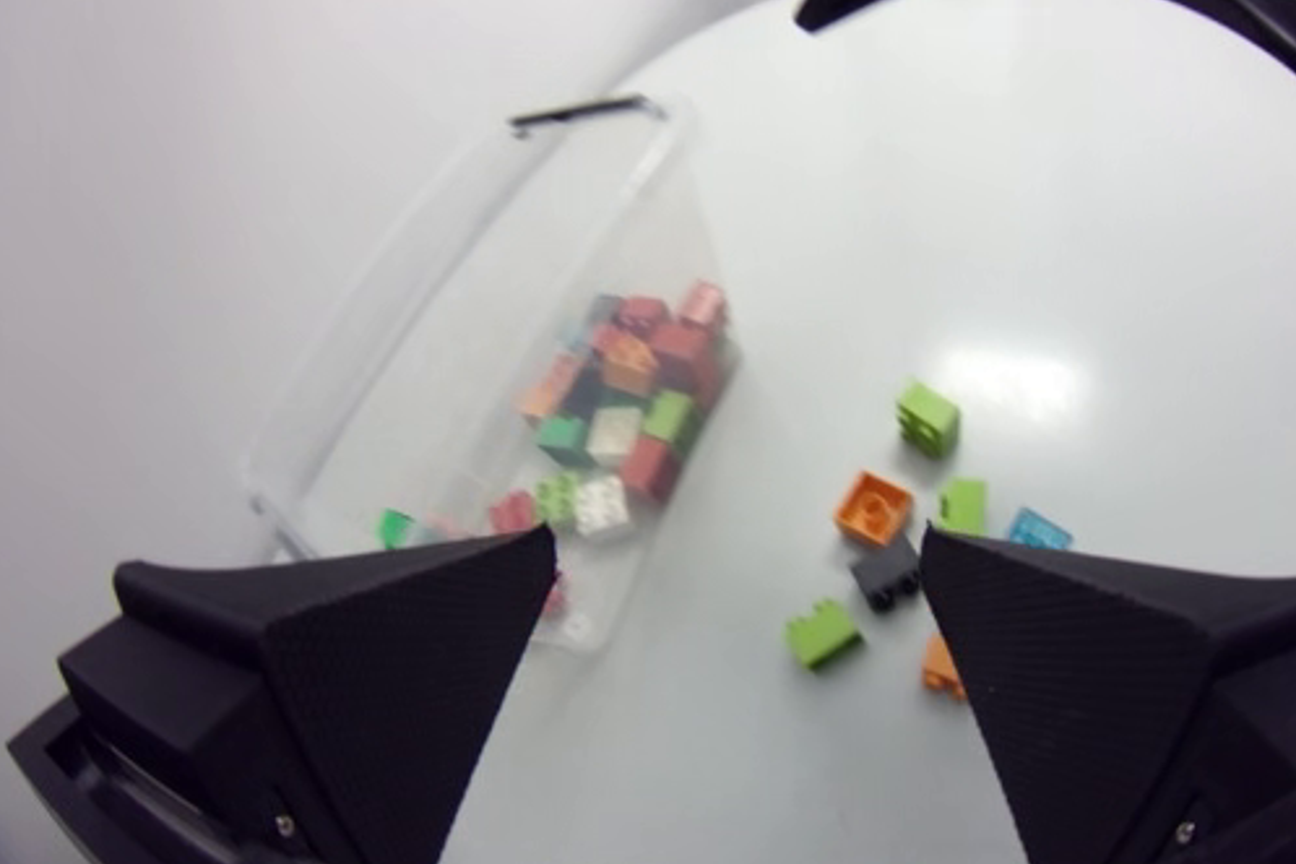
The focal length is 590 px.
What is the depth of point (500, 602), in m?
0.083
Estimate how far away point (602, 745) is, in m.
0.282
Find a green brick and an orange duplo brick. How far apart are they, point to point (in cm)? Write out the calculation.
Green brick: pixel (930, 417), depth ≈ 30.0 cm
Orange duplo brick: pixel (873, 513), depth ≈ 30.1 cm
Offset across the image ≈ 5.9 cm
Depth offset = 30.1 − 30.0 = 0.1 cm
Total distance = √(offset across the image² + depth offset²) = √(5.9² + 0.1²) = 5.9 cm
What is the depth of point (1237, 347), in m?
0.283
